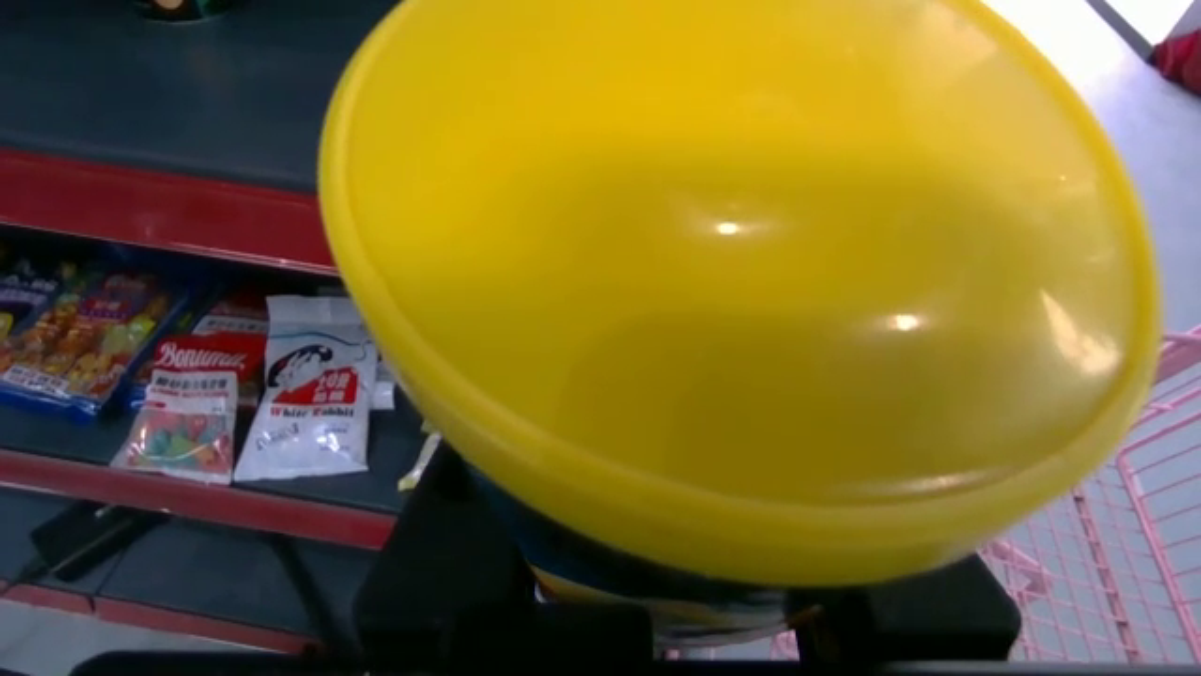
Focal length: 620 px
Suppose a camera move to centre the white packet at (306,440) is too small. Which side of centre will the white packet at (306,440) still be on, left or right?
left
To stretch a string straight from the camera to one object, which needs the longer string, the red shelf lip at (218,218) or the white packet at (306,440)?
the white packet
